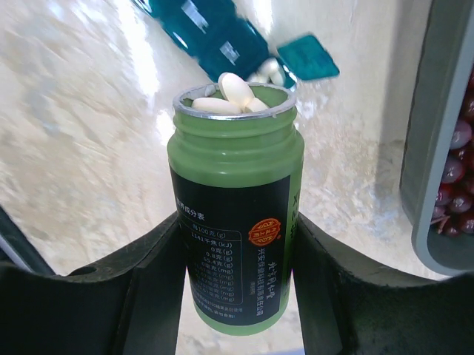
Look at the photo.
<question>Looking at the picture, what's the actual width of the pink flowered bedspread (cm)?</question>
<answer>no pink flowered bedspread in this image</answer>
<question>Hey, how wide's the uncapped green pill bottle (cm)?</question>
<answer>4.5cm</answer>
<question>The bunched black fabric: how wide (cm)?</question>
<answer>no bunched black fabric visible</answer>
